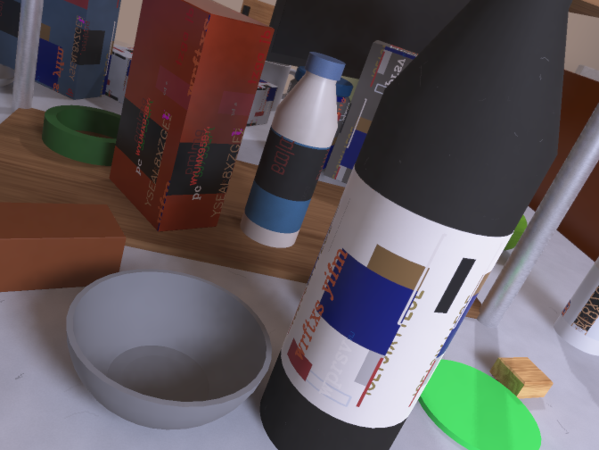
Which is nearer to the camera, would you say: the point at (373,23) or the point at (253,304)?
(A) the point at (253,304) (B) the point at (373,23)
-> A
Which one is more distant from the lens: the point at (430,157) or the block at (521,377)?
(A) the block at (521,377) (B) the point at (430,157)
-> A
What's the distance to the point at (308,289) from the camera position?
(A) 267 mm (B) 1230 mm (C) 444 mm (D) 739 mm
-> A
Compute the depth of the point at (512,278) in camera coordinates.
(A) 141 mm (B) 78 mm (C) 256 mm (D) 463 mm
-> D
is the point at (274,349) behind the point at (385,22) depth-wise
(A) No (B) Yes
-> A
Distance, the block at (521,377) to the point at (373,23)?
(A) 180 mm (B) 315 mm (C) 103 mm (D) 550 mm
-> D
